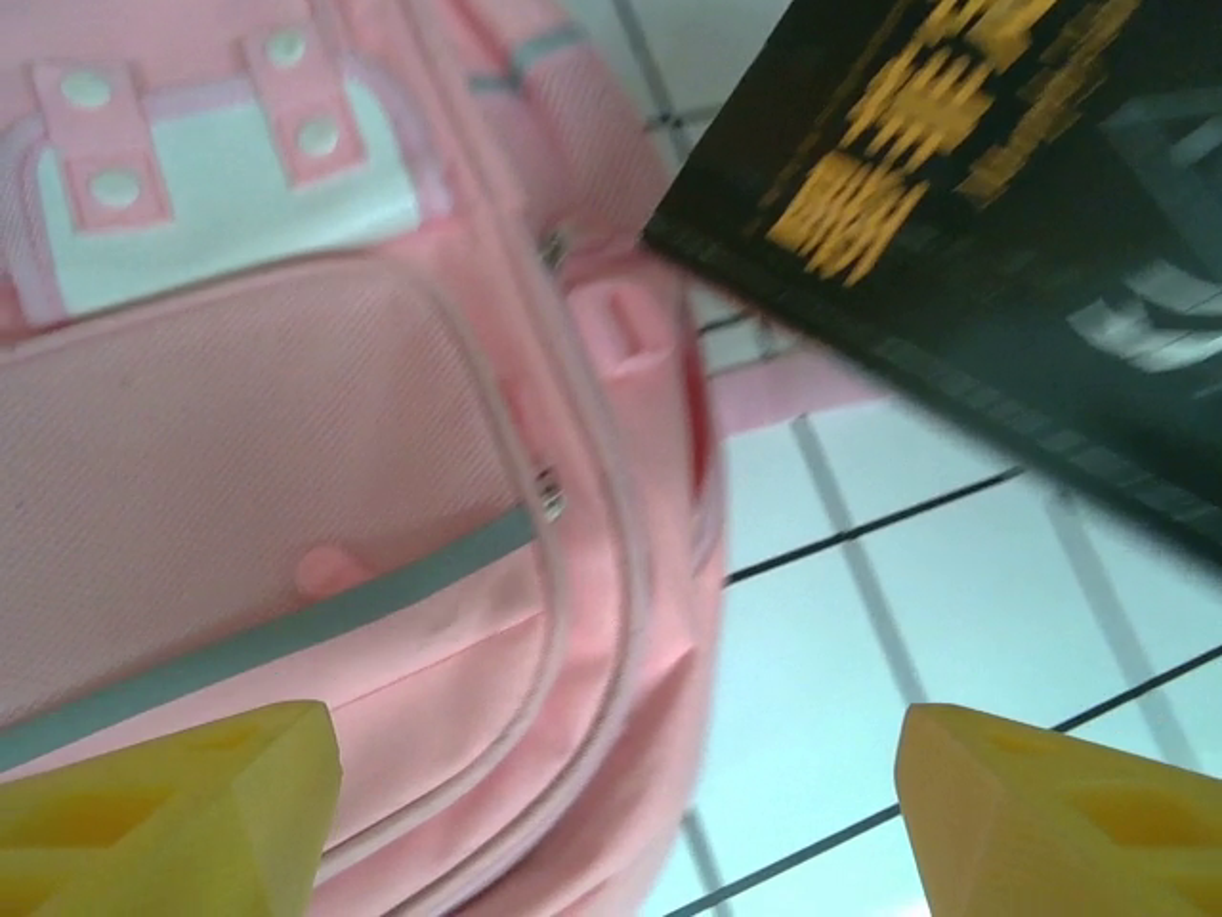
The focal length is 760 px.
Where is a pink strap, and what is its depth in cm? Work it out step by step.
Pixel: (757, 396)
Edge pixels: (786, 356), (801, 415)
Apparent size = sqrt((801 - 786)^2 + (415 - 356)^2) = 61 px
True size: about 2.6 cm
Distance from the camera = focal length * true size / apparent size = 760 * 2.6 / 61 = 32.4 cm
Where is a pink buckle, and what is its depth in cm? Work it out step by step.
Pixel: (294, 71)
Edge pixels: (265, 114), (342, 86)
Apparent size = sqrt((342 - 265)^2 + (114 - 86)^2) = 82 px
True size: about 2.5 cm
Distance from the camera = focal length * true size / apparent size = 760 * 2.5 / 82 = 23.2 cm
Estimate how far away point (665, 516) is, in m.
0.24
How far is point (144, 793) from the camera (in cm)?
7.2
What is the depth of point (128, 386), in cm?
19.8
